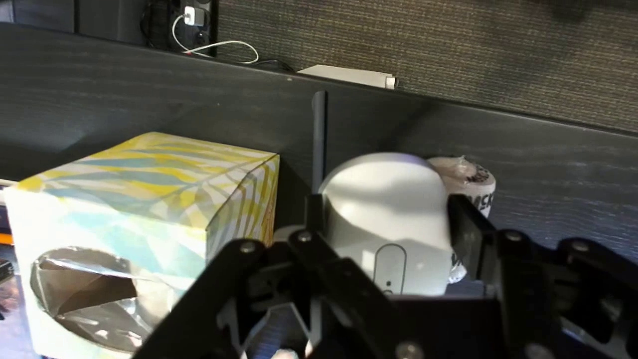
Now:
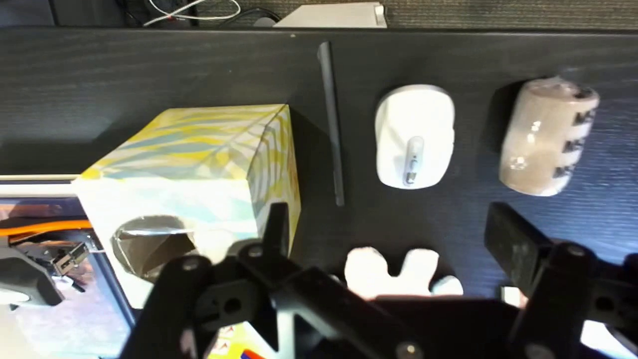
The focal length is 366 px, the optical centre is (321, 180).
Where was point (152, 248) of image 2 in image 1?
[80, 285]
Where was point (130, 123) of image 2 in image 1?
[105, 141]
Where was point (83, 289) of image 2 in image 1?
[3, 316]
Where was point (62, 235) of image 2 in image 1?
out of view
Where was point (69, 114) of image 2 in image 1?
[41, 119]
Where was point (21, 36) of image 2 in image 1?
[12, 31]
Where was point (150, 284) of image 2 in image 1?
[68, 331]
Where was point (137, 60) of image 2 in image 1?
[128, 77]
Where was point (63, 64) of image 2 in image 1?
[49, 67]
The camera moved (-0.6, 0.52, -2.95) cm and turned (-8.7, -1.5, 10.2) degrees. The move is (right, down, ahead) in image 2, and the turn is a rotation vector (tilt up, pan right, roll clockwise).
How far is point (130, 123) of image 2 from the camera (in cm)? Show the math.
In image 1: (105, 141)
Lens distortion: small
Without the rotation = (105, 141) rotated by (8.7, 1.5, -10.2) degrees = (105, 124)
Disparity in x = 105 - 130 = -25 px
Pixels from centre = 105 - 321 = -216 px
Depth = (focal length * move right - pixels from centre * move ahead) / disparity = (366 * (-0.6) - (-216) * (-2.95)) / (-25) = (-219.6 - 637.2) / (-25) = -856.8 / (-25) = 34.3 cm
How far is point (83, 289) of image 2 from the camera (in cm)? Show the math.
In image 1: (3, 316)
Lens distortion: small
Without the rotation = (3, 316) rotated by (8.7, 1.5, -10.2) degrees = (57, 302)
Disparity in x = 57 - 83 = -26 px
Pixels from centre = 57 - 321 = -264 px
Depth = (focal length * move right - pixels from centre * move ahead) / disparity = (366 * (-0.6) - (-264) * (-2.95)) / (-26) = (-219.6 - 778.8) / (-26) = -998.4 / (-26) = 38.4 cm
